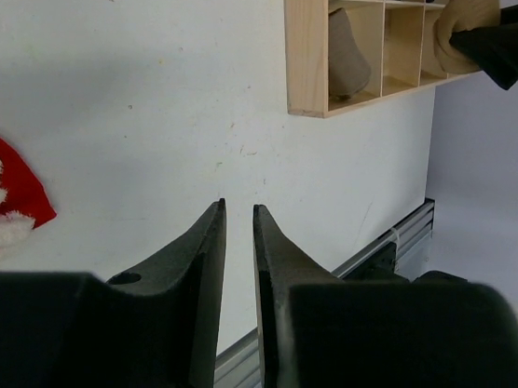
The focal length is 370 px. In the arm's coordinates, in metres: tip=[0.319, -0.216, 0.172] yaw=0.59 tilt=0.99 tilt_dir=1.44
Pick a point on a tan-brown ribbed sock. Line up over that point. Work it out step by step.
Tan-brown ribbed sock: pixel (471, 8)
Where the gripper would land: (88, 158)
Offset right in the picture ≈ 0.326 m
Offset up in the picture ≈ 0.131 m
Picture right, in the arm's axes = (cos(yaw), sin(yaw)) = (cos(0.59), sin(0.59)) = (0.831, 0.556)
Picture up, in the arm's axes = (-sin(yaw), cos(yaw)) = (-0.556, 0.831)
Move = offset right × picture right + offset up × picture up = 0.326 × (0.831, 0.556) + 0.131 × (-0.556, 0.831) = (0.198, 0.290) m
Goal = tip + move = (0.319, -0.216) + (0.198, 0.290) = (0.517, 0.074) m
Length of the move = √(0.198² + 0.290²) = 0.351 m
Lined up already (within 0.02 m)? 0.351 ≥ 0.02, so no
